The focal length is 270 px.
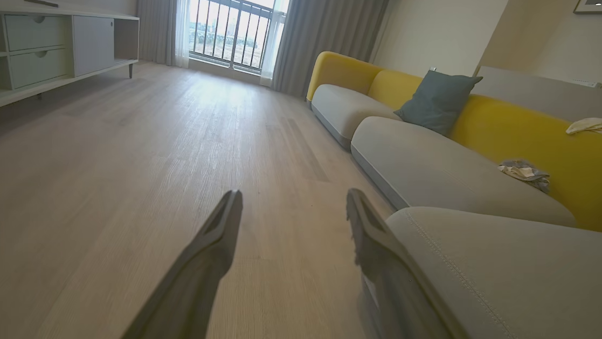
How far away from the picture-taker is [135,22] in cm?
196.7

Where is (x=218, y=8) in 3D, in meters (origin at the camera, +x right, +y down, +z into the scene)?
(-0.971, -1.893, 3.063)

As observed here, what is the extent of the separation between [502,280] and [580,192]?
98.4 cm

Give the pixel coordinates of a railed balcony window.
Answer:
(228, 28)

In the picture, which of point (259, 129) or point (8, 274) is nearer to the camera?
point (8, 274)

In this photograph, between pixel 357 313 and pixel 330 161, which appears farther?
pixel 330 161

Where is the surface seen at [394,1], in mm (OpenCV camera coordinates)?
(1125, -2014, 3114)

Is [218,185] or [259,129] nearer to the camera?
[218,185]

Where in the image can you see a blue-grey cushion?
(436, 100)

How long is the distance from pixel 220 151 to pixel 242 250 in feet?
2.349

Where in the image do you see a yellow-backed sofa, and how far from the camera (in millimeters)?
[552, 140], 1174 millimeters

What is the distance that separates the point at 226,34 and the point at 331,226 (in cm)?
303.1

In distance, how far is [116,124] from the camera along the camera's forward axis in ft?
4.530

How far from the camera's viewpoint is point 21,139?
1.041 metres

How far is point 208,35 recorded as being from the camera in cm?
317.8

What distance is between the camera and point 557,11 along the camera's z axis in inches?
66.04

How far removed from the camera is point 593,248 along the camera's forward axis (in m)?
0.667

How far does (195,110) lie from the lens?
1.906 metres

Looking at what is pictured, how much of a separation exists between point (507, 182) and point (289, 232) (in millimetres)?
882

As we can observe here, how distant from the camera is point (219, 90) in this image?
261.8cm
